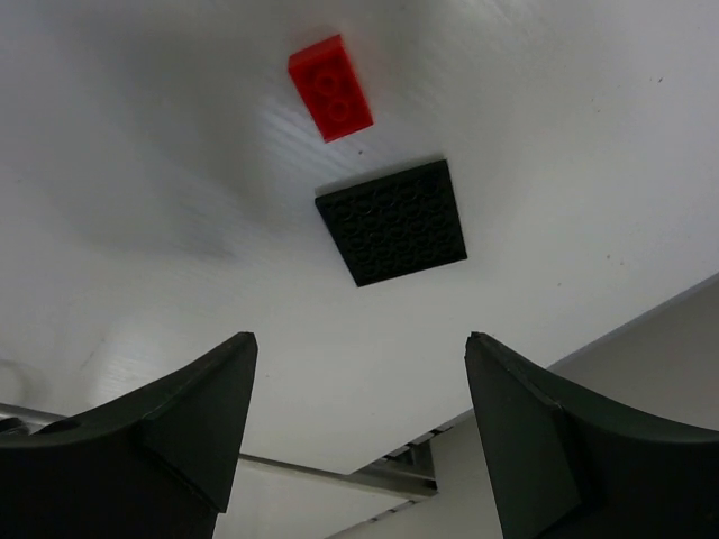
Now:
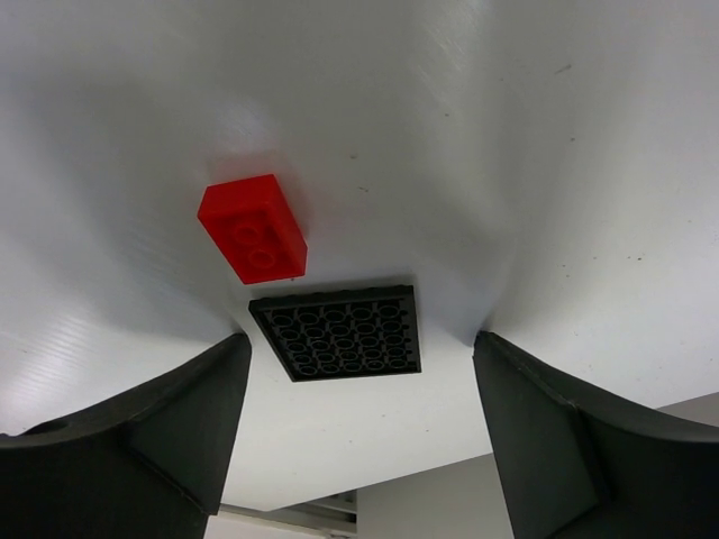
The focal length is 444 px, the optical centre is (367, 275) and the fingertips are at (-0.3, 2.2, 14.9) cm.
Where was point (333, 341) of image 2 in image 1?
[387, 231]
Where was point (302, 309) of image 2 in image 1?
[358, 197]
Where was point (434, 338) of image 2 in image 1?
[472, 217]
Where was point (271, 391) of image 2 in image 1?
[341, 302]
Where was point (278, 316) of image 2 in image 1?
[339, 208]
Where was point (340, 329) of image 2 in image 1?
[392, 216]
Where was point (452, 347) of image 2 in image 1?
[489, 225]
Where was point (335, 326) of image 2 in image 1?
[387, 212]
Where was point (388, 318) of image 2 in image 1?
[430, 196]
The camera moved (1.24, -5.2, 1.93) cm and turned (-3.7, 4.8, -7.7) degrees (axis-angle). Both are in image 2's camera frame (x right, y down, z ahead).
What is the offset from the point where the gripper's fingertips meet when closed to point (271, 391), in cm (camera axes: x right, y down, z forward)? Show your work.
Same point in image 1: (341, 302)
Lens distortion: small
Corrected for the turn = (341, 302) rotated by (3.7, -4.8, 7.7) degrees = (302, 267)
Parallax in y = 267 - 391 = -124 px
Pixels from centre = 267 - 275 = -8 px
Depth = (focal length × move down - pixels from centre × move ahead) / parallax = (444 × (-5.2) - (-8) × 1.93) / (-124) = (-2308.8 - (-15.44)) / (-124) = -2293.36 / (-124) = 18.5 cm
Right of the camera = (x - centre x) × depth / focal length = (271 - 367) × 18.5 / 444 = -4.0 cm
Down from the camera = (y - centre y) × depth / focal length = (391 - 275) × 18.5 / 444 = 4.8 cm
From the fingertips = (right, down, depth) - fingertips = (-4.0, 4.8, 18.5) - (-0.3, 2.2, 14.9) = (-3.7, 2.6, 3.6) cm
Would closing now pinch that exact spot? no
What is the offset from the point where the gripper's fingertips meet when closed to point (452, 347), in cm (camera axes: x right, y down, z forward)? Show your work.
Same point in image 1: (489, 225)
Lens distortion: small
Corrected for the turn = (489, 225) rotated by (3.7, -4.8, 7.7) degrees = (458, 211)
Parallax in y = 211 - 347 = -136 px
Pixels from centre = 211 - 275 = -64 px
Depth = (focal length × move down - pixels from centre × move ahead) / parallax = (444 × (-5.2) - (-64) × 1.93) / (-136) = (-2308.8 - (-123.52)) / (-136) = -2185.28 / (-136) = 16.1 cm
Right of the camera = (x - centre x) × depth / focal length = (452 - 367) × 16.1 / 444 = 3.1 cm
Down from the camera = (y - centre y) × depth / focal length = (347 - 275) × 16.1 / 444 = 2.6 cm
From the fingertips = (right, down, depth) - fingertips = (3.1, 2.6, 16.1) - (-0.3, 2.2, 14.9) = (3.4, 0.4, 1.2) cm
Would closing now pinch that exact spot? maybe
